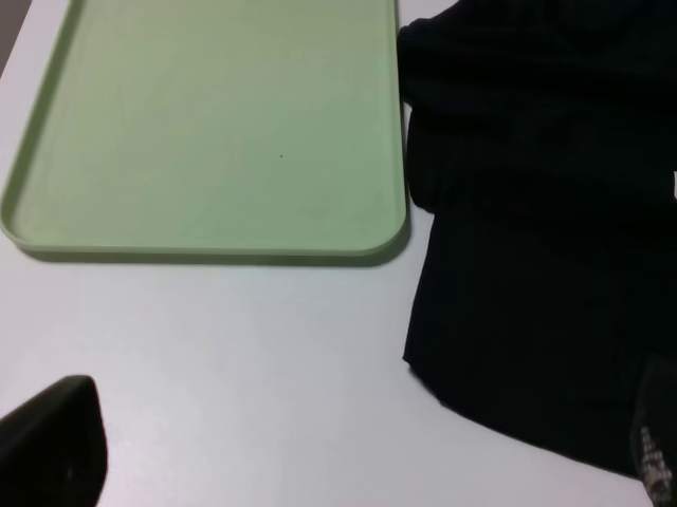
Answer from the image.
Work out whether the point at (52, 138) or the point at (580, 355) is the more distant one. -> point at (52, 138)
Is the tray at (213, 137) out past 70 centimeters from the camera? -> no
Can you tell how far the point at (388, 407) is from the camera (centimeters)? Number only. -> 34.7
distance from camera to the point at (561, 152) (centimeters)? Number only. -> 43.6
